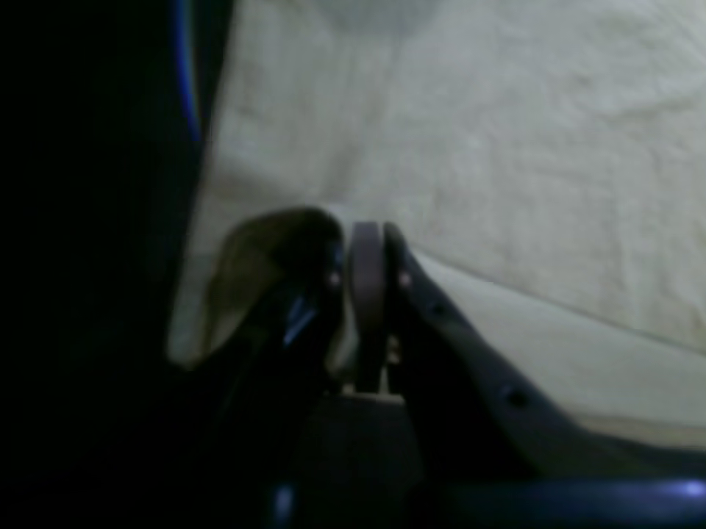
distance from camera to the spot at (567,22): 23.2 centimetres
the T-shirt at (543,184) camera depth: 21.2 centimetres
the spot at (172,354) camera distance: 14.1 centimetres
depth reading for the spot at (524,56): 21.7 centimetres
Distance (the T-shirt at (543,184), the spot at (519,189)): 1.7 centimetres
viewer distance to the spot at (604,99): 23.7 centimetres
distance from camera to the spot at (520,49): 21.6 centimetres
